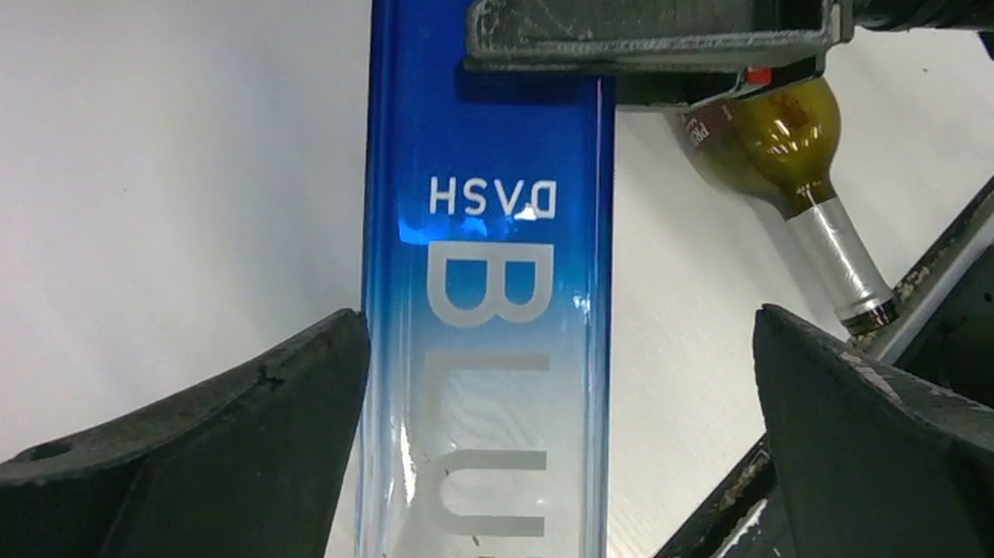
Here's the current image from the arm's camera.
> Distance from the end of the fingers to the bottle at pixel (766, 136), please. Give it in cm.
21.4
